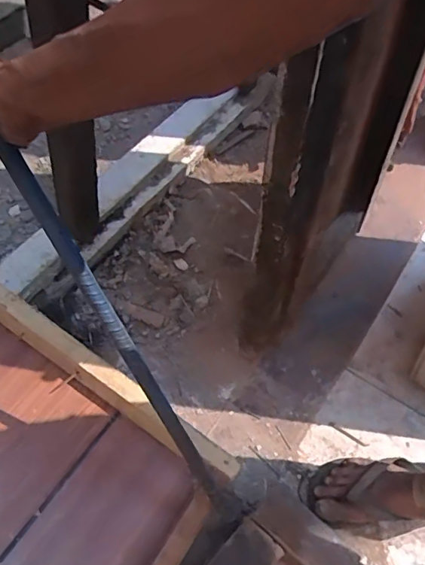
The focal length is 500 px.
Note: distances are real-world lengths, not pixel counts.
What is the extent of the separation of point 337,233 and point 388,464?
48.5cm

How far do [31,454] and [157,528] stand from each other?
22.4 centimetres

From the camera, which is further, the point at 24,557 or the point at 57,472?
the point at 57,472

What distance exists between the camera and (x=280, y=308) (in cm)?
85.3

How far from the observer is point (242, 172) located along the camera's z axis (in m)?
1.228

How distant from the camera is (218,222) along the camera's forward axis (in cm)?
112.9

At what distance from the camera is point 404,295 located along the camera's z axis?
1.113 metres

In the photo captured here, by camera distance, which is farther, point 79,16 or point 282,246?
point 79,16

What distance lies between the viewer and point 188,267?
1040 millimetres

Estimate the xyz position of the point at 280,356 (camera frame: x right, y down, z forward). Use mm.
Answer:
(127, 143, 952)

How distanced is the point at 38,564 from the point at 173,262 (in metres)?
0.606

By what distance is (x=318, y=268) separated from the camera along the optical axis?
1057 mm

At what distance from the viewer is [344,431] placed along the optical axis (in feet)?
2.968

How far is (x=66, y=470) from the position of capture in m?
0.734

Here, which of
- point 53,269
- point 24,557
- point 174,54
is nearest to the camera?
point 174,54

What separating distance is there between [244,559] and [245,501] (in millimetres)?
126

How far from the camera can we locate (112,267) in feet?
3.277

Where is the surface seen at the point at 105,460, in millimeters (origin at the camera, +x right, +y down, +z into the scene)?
(-166, 276, 743)

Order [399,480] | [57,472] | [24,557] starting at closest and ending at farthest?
[24,557], [57,472], [399,480]

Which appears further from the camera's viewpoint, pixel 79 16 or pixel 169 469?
pixel 79 16

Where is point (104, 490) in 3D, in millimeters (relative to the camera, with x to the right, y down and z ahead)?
(-163, 314, 720)

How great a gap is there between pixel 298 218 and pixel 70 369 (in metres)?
0.430

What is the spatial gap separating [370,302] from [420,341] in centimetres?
12.7
